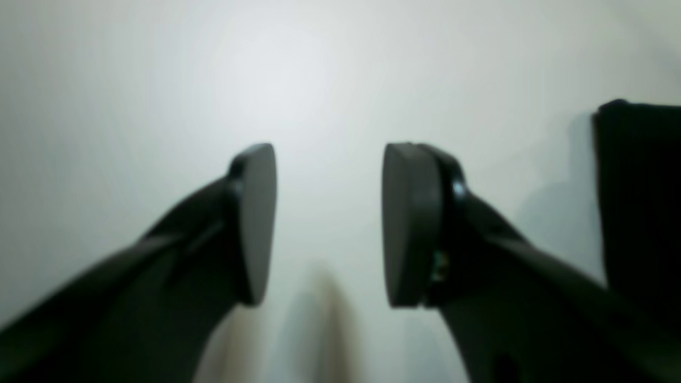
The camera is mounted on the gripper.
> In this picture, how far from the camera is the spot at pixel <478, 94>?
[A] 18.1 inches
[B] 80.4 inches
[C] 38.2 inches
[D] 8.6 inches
D
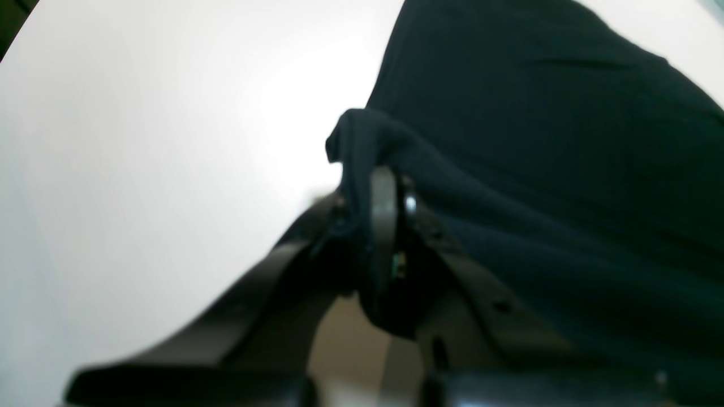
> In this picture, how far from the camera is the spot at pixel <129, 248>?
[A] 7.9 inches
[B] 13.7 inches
A
